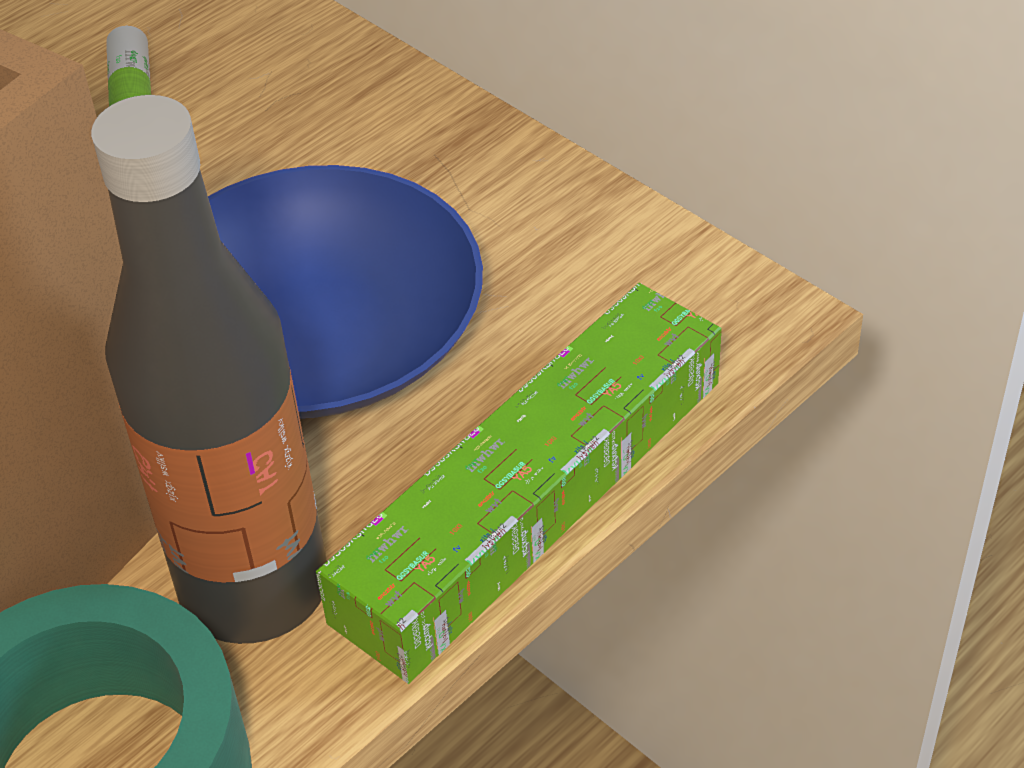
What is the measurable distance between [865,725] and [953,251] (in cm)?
45.9

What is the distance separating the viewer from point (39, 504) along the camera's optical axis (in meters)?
0.67

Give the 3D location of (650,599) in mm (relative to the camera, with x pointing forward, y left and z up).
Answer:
(1418, -107, -167)

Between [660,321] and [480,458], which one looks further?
[660,321]

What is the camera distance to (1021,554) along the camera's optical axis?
1718mm

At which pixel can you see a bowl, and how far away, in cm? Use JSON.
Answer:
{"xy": [353, 276], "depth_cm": 83.2}

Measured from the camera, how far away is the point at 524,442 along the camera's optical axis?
2.359 ft

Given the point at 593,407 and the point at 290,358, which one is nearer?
the point at 593,407

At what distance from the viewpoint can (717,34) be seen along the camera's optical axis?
0.99 meters

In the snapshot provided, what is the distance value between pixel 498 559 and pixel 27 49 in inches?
9.96

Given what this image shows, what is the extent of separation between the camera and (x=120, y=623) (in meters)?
0.65

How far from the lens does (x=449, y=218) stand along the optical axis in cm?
81.4

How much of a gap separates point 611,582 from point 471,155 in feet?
2.06

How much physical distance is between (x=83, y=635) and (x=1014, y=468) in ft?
4.26

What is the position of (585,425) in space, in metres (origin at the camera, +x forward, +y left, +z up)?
(0.724, -0.029, -0.016)

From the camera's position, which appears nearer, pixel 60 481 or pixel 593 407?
pixel 60 481

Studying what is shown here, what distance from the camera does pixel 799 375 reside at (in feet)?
2.60

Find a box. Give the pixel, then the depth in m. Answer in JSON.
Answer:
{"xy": [518, 481], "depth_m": 0.706}

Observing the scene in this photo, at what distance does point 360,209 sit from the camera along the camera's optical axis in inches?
33.06
